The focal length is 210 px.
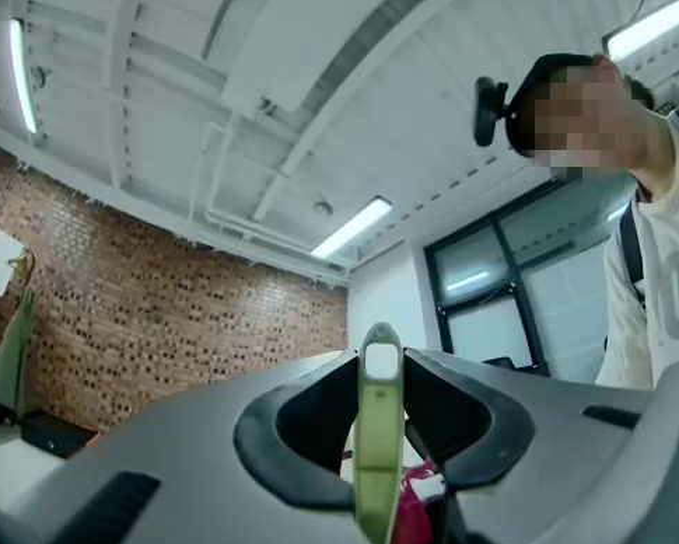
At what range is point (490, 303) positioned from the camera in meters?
1.791

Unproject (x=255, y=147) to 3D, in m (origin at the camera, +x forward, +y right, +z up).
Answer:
(1.716, -0.805, 1.104)

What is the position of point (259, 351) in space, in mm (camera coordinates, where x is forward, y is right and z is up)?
(2383, -923, -912)

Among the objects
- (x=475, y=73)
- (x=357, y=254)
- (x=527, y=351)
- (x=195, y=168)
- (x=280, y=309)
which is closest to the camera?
(x=475, y=73)

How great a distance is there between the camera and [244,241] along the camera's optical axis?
8.745 feet

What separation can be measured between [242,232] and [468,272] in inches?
110.02

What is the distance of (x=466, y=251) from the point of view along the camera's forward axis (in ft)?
7.203

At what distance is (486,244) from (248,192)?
2.727 metres

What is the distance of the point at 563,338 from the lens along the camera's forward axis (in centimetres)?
115.6

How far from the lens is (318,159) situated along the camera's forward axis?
1.814 meters

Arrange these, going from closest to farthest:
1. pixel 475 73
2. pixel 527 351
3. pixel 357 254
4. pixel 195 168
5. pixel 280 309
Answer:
1. pixel 475 73
2. pixel 527 351
3. pixel 195 168
4. pixel 280 309
5. pixel 357 254

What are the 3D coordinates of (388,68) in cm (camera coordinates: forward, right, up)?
(104.0, 28.6, 140.1)

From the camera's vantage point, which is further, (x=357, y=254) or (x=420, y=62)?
(x=357, y=254)

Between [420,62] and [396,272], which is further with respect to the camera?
[396,272]

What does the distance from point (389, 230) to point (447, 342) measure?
1.569 m

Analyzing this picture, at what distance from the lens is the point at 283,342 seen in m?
2.579

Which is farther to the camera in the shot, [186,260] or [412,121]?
[186,260]

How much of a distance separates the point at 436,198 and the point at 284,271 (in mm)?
2175

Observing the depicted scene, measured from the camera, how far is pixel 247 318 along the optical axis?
2.427 m

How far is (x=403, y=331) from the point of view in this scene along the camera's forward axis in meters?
2.265

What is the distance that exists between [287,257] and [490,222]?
261.9 cm

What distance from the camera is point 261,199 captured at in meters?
2.309

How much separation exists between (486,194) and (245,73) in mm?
2246
